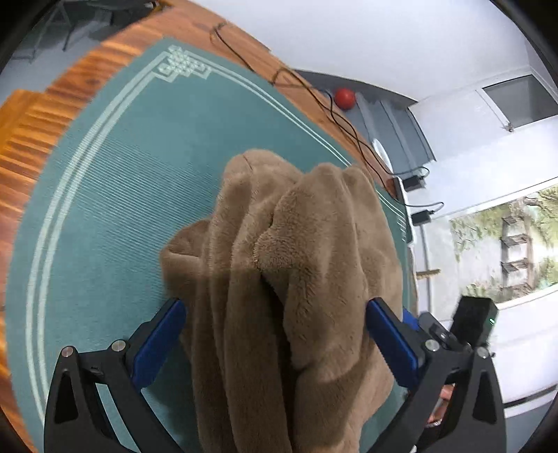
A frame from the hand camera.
<question>is the red ball at (345, 98) closer than 79cm to the camera</question>
<answer>no</answer>
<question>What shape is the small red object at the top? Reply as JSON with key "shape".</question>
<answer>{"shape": "round"}</answer>
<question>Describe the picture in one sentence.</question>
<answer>A black gripper with blue pads is positioned at a crumpled brown fuzzy cloth on a green mat with a pale line border, with a wooden surface, dark cables and a small red object nearby.</answer>
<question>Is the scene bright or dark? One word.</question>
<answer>Bright</answer>
